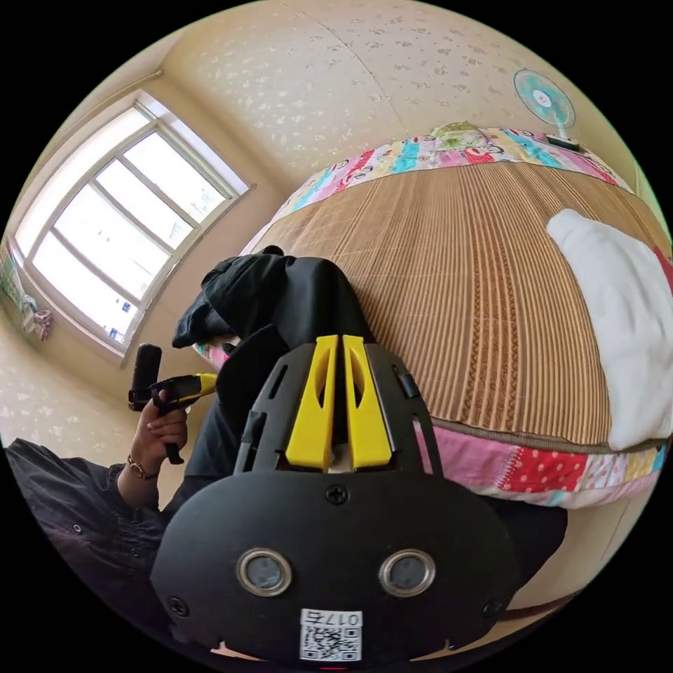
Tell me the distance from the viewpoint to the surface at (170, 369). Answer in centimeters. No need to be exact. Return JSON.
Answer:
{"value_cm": 119}
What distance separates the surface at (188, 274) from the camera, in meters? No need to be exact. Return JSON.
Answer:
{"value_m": 1.16}
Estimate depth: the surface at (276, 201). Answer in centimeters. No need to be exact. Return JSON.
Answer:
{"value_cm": 147}
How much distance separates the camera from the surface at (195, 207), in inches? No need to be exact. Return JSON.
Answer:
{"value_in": 45}
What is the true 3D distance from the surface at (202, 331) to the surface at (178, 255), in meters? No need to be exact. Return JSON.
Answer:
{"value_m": 1.12}
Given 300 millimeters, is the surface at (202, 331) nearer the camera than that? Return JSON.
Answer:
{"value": false}
